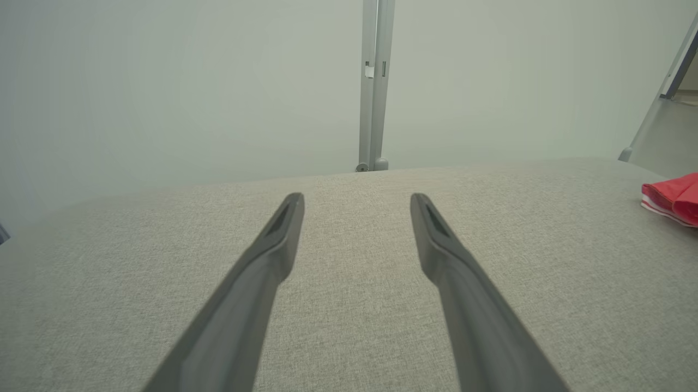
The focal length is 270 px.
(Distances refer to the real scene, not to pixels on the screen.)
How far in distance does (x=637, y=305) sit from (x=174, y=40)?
2.632ft

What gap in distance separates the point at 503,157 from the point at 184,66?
35.99 inches

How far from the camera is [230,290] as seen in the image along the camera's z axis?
0.215 ft

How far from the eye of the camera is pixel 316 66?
61.5 centimetres

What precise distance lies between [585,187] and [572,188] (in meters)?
0.027

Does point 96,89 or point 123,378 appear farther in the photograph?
point 96,89

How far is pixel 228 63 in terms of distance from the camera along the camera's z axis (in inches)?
22.71

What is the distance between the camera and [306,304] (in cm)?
22.0

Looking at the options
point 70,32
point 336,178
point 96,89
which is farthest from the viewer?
point 96,89

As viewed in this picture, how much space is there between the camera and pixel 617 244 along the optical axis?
0.939ft

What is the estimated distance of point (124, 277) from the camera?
241 millimetres

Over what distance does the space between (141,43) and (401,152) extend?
0.660 metres

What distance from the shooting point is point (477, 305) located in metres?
0.062

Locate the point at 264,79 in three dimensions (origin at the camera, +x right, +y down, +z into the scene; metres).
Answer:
(-0.194, -0.243, 0.608)

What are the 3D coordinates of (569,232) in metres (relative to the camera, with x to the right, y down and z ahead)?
(0.252, 0.055, 0.301)

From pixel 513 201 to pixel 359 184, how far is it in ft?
0.691

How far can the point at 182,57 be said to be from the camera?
0.556 meters

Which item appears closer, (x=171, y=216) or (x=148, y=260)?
(x=148, y=260)

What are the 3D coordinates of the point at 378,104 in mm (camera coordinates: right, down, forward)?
(75, -213, 696)

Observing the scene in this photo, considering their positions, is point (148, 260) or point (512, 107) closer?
point (148, 260)

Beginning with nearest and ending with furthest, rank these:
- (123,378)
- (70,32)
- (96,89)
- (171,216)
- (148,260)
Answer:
(123,378) < (148,260) < (171,216) < (70,32) < (96,89)

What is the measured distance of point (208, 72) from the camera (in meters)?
0.578

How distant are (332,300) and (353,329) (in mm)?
31
